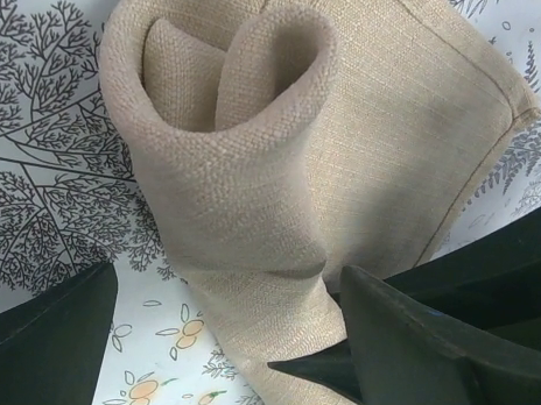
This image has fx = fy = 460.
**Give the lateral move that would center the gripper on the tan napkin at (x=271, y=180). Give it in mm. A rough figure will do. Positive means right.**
11

